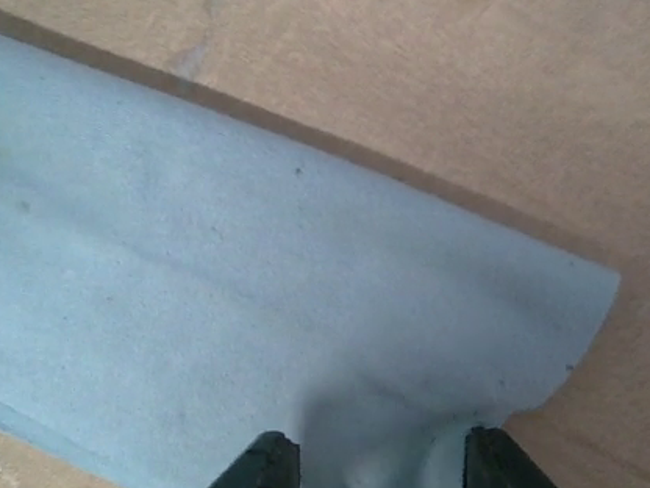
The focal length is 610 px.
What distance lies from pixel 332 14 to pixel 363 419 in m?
0.061

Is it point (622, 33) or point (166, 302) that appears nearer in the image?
point (622, 33)

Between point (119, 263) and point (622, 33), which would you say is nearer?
point (622, 33)

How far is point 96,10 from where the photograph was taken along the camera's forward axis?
0.336 ft

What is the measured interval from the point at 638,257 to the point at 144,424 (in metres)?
0.085

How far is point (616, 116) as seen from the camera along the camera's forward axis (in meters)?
0.081

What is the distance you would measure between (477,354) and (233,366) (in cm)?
4.0

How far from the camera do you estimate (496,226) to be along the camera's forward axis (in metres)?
0.087

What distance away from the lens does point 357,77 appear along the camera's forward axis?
0.298 ft

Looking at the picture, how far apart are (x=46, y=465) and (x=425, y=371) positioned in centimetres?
7.8

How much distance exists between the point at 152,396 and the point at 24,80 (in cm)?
5.6

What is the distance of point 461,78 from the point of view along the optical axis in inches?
3.40

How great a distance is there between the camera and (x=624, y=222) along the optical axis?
0.270 ft

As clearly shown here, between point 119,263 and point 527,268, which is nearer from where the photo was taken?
point 527,268

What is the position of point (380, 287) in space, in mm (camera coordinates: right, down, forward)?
(8, 6, 90)

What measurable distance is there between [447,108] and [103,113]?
0.054m

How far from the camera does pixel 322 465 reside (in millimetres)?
98

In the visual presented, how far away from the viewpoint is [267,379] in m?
0.099

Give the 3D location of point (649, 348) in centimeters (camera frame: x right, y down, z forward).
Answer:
(4.6, 1.5, 8.3)

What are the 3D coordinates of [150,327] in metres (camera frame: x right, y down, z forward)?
(-0.029, 0.014, 0.105)

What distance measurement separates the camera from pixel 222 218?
0.317 feet
